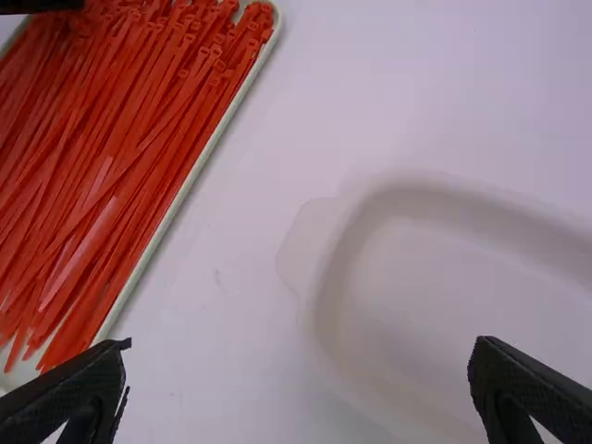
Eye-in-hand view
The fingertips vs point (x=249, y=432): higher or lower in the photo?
higher
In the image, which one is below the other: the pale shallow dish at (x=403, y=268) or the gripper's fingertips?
the gripper's fingertips
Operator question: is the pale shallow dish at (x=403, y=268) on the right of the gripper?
yep
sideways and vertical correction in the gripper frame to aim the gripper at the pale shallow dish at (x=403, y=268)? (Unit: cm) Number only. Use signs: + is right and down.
(7.1, 6.1)
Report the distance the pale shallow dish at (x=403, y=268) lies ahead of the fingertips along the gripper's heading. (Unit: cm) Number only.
13.9
